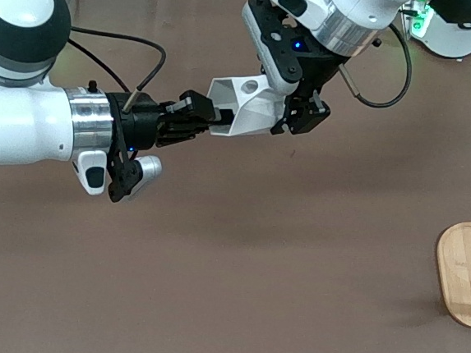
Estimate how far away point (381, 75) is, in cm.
126.6
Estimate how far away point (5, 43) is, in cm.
51.5
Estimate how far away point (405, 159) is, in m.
1.19
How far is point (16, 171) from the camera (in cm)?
119.9
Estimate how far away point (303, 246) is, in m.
1.12
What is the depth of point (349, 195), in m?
1.16
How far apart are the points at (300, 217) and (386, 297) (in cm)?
24.0
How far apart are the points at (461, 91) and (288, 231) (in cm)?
54.0
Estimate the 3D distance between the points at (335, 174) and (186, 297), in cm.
42.4
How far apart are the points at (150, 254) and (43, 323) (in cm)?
25.6
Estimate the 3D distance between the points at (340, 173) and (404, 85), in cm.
28.3
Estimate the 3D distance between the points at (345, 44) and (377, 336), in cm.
64.6
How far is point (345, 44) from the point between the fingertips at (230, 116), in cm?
21.8
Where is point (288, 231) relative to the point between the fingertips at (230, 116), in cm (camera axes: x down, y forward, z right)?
17.0, 37.6, 12.5
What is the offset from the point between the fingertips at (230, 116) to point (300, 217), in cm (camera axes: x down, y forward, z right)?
14.1, 38.3, 15.2
